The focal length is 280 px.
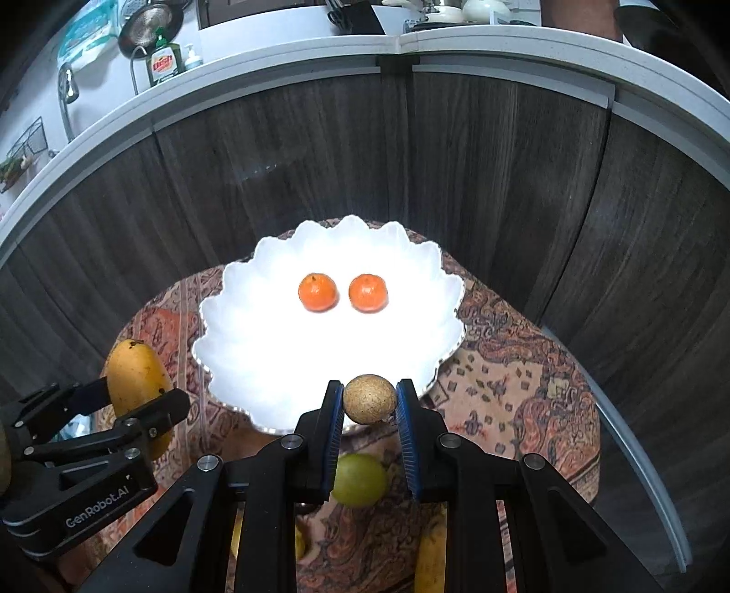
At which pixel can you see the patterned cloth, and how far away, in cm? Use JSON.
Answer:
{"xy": [524, 392], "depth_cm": 25.3}

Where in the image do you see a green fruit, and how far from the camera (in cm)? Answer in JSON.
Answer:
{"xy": [360, 480], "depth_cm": 18.5}

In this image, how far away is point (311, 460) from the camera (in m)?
0.071

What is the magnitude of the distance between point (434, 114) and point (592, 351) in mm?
431

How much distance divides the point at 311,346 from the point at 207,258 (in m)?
0.334

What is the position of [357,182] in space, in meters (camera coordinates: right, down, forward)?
(-0.023, -0.261, 0.517)

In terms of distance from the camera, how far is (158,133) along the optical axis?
28.1cm

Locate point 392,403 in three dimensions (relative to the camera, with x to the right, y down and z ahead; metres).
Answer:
(0.010, 0.036, 0.109)

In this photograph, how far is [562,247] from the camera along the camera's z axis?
0.277m

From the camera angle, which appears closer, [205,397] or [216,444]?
[216,444]

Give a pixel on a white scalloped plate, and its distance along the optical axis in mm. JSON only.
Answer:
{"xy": [237, 346], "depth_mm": 297}

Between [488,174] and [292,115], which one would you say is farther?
[292,115]

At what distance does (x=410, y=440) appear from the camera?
0.078 m

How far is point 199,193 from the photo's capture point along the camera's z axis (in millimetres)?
391

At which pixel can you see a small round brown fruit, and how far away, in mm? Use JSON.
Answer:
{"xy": [369, 398], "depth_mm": 107}

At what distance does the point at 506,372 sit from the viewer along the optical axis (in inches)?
10.70

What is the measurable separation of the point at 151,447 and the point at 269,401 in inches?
5.89

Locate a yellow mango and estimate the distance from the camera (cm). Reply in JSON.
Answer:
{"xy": [137, 378], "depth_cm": 11.6}

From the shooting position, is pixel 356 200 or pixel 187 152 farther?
pixel 356 200

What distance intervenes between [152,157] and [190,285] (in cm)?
23.9

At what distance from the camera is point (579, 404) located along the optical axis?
232mm

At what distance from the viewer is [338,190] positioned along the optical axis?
512 mm
